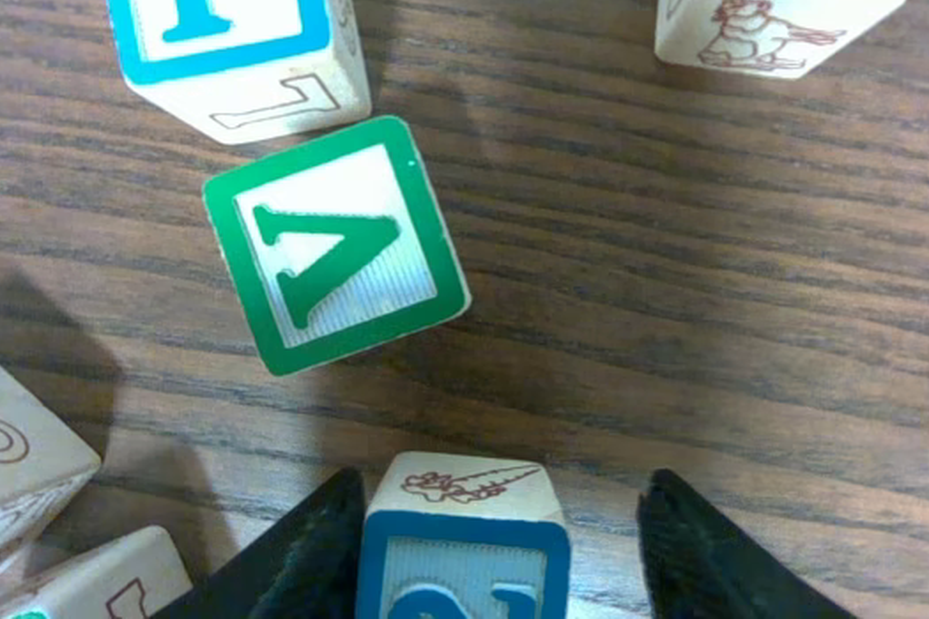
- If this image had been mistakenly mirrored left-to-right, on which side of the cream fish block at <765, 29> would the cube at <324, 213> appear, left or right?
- Right.
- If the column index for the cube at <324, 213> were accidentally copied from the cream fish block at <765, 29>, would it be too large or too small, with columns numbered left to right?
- Too large.
